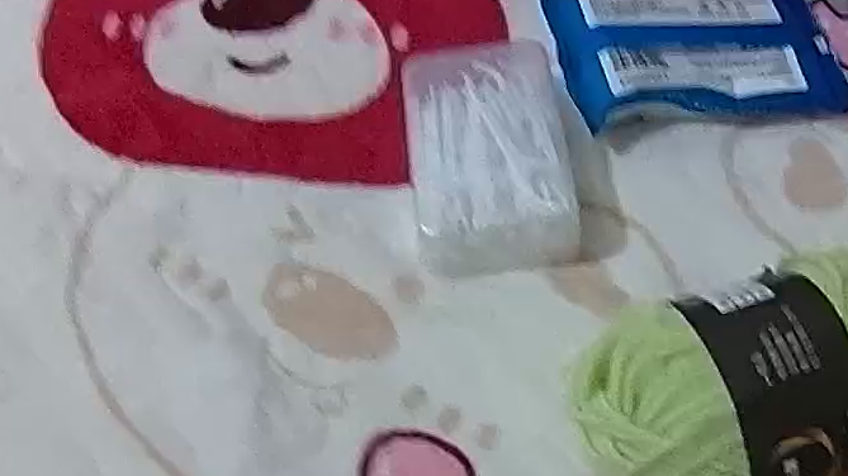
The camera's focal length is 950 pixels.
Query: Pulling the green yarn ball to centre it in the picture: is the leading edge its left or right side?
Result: Left.
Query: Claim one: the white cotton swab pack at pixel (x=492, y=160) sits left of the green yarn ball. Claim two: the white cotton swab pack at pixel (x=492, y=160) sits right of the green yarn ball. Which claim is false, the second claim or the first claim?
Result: The second claim.
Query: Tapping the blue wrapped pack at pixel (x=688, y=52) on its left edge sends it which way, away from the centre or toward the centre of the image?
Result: Away from the centre.
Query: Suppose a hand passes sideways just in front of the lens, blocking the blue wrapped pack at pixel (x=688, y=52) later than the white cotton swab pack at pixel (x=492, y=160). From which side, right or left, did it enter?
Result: Left.
